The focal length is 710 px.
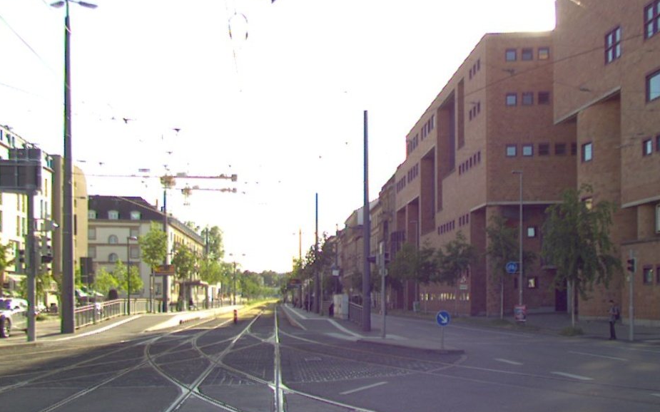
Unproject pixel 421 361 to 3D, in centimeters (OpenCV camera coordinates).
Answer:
(189, 312, 1437)

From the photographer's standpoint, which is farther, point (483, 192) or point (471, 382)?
point (483, 192)

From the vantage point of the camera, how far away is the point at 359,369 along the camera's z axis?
40.3ft

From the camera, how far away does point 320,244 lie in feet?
156

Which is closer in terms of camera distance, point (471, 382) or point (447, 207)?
point (471, 382)

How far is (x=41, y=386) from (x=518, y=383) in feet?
22.8

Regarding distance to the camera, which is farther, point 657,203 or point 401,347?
point 657,203

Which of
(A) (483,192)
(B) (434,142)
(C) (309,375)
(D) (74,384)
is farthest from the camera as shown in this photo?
(B) (434,142)

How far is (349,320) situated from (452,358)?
2164 centimetres

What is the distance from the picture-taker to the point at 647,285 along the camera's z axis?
120 feet

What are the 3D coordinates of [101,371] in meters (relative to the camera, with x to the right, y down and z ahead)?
(-4.02, 2.85, 12.48)

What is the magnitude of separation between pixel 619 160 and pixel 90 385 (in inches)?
1505

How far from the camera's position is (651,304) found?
36.2m

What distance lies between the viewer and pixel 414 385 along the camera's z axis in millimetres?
10166

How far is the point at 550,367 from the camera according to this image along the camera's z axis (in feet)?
43.1

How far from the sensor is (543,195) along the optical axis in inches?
2100

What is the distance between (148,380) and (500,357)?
26.4ft

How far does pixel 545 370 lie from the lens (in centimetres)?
1249

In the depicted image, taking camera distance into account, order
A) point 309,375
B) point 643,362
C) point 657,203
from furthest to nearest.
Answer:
point 657,203, point 643,362, point 309,375

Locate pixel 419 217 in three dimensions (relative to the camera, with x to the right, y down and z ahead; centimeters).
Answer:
(1009, 139, 7993)

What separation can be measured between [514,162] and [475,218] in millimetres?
6416

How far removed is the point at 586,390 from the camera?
30.9 feet

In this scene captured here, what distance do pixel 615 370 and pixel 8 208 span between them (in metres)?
75.6
